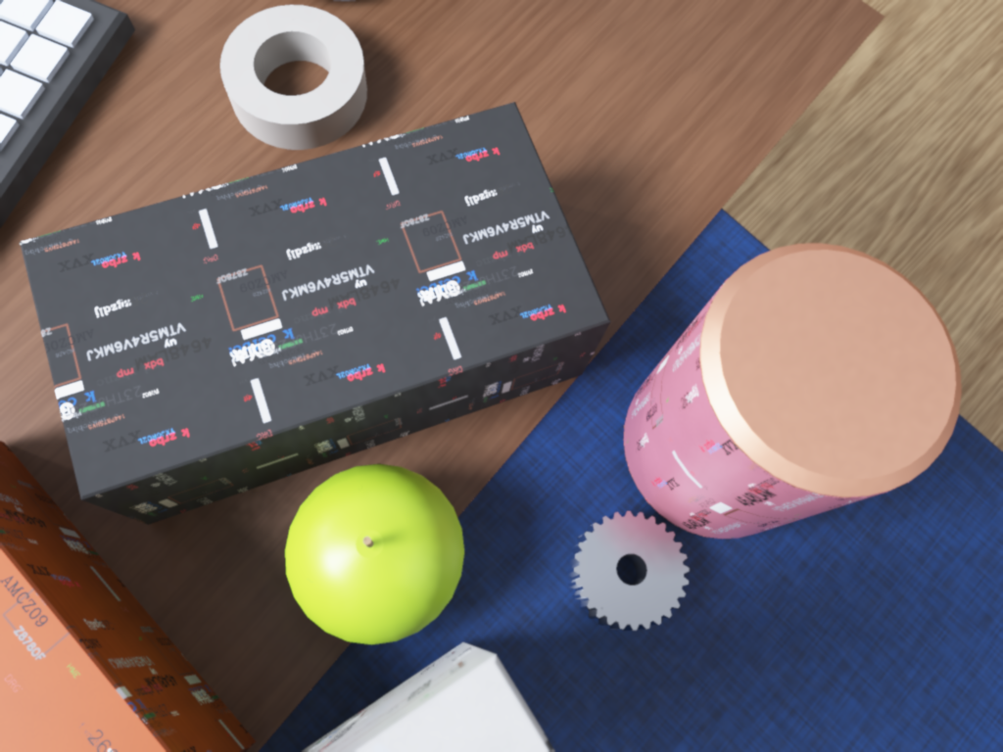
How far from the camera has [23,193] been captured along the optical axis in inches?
13.43

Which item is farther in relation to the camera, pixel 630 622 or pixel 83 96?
pixel 83 96

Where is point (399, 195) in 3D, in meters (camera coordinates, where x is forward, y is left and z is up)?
(0.286, 0.035, 0.062)

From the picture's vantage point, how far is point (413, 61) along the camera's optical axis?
1.231ft

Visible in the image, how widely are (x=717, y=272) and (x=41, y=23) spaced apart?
11.85 inches

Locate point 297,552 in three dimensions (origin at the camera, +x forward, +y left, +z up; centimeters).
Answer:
(26.5, 6.5, -5.6)

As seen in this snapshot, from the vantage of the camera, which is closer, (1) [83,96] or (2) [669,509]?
(2) [669,509]

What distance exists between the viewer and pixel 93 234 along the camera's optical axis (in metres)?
0.275

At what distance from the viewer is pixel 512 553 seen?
1.036 ft

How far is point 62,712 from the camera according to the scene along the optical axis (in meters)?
0.217

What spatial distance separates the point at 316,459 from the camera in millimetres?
308

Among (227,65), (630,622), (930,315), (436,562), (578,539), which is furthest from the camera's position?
(227,65)

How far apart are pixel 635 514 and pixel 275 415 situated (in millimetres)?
143

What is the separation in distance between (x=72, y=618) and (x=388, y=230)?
150mm

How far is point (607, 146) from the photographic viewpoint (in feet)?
1.211

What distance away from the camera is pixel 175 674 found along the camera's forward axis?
0.889 feet

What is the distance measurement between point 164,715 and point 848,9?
410 millimetres
